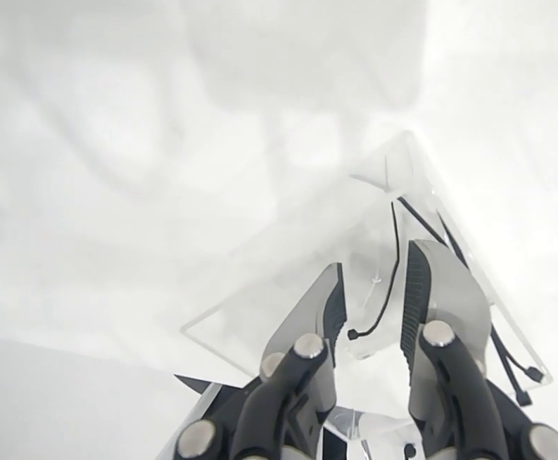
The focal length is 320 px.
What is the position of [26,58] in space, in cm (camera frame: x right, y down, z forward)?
(-7.3, -5.2, 13.0)

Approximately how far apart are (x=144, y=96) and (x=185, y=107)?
1.3cm

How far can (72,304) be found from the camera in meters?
0.195

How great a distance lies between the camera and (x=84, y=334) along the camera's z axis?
207 mm

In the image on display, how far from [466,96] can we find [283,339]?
9.3 cm

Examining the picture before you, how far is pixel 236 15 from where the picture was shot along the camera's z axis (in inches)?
4.05

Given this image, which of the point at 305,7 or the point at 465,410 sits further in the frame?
the point at 305,7

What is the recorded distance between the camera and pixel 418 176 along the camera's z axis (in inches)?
4.21

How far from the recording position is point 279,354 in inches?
3.35

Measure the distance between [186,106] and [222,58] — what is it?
2.1 cm

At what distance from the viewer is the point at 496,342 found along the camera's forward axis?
133 millimetres

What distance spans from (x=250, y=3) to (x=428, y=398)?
0.116m

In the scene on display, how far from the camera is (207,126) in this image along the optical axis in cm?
12.3

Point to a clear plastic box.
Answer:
(458,244)

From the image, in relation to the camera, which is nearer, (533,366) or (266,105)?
(266,105)

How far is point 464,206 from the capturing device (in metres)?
0.106

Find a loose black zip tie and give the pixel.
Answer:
(388,295)

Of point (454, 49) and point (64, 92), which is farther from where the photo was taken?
point (64, 92)

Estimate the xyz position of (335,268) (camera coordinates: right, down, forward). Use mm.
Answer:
(21, 14, 115)
